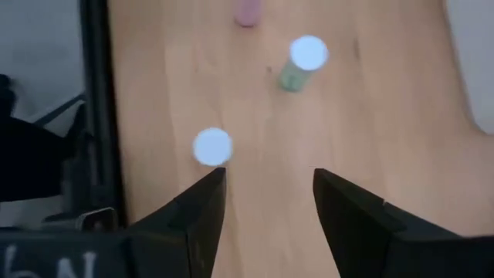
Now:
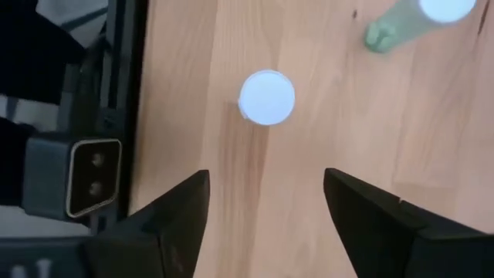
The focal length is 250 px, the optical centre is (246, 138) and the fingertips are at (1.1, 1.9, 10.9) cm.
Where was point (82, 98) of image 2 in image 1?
[78, 182]
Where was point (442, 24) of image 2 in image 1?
[314, 70]
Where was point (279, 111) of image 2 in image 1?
[223, 153]
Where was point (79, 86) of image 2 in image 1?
[75, 174]
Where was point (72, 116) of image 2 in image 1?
[74, 197]
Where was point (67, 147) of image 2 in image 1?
[74, 222]
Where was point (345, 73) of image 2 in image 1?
[274, 112]
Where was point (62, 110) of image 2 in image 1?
[65, 195]
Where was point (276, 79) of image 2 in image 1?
[216, 132]
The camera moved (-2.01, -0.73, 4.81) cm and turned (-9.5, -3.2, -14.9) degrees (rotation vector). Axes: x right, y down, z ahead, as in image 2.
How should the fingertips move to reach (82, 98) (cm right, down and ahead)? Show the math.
Same point in image 1: (78, 182)
Lens distortion: small
Without the rotation = (78, 182) rotated by (9.5, 3.2, 14.9) degrees = (97, 99)
Shift in x = 97 - 82 = 15 px
Pixels from centre = 97 - 246 = -149 px
Depth = (focal length * move right - pixels from centre * move ahead) / shift = (250 * (-2.01) - (-149) * 4.81) / 15 = (-502.5 - (-716.69)) / 15 = 214.19 / 15 = 14.3 cm
Right of the camera = (x - centre x) * depth / focal length = (82 - 246) * 14.3 / 250 = -9.4 cm
Down from the camera = (y - centre y) * depth / focal length = (98 - 138) * 14.3 / 250 = -2.3 cm
From the fingertips = (right, down, depth) - fingertips = (-9.4, -2.3, 14.3) - (1.1, 1.9, 10.9) = (-10.5, -4.2, 3.4) cm
If I closed now, would that point be between the fingertips? no
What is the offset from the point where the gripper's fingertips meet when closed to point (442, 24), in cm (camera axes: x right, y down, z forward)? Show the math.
Same point in image 1: (314, 70)
Lens distortion: small
Without the rotation = (314, 70) rotated by (9.5, 3.2, 14.9) degrees = (356, 45)
Shift in x = 356 - 442 = -86 px
Pixels from centre = 356 - 246 = 110 px
Depth = (focal length * move right - pixels from centre * move ahead) / shift = (250 * (-2.01) - 110 * 4.81) / (-86) = (-502.5 - 529.1) / (-86) = -1031.6 / (-86) = 12.0 cm
Right of the camera: about 9.6 cm
Down from the camera: about -5.6 cm
From the fingertips = (right, down, depth) - fingertips = (9.6, -5.6, 12.0) - (1.1, 1.9, 10.9) = (8.5, -7.5, 1.1) cm
If I closed now, would that point be between the fingertips? no
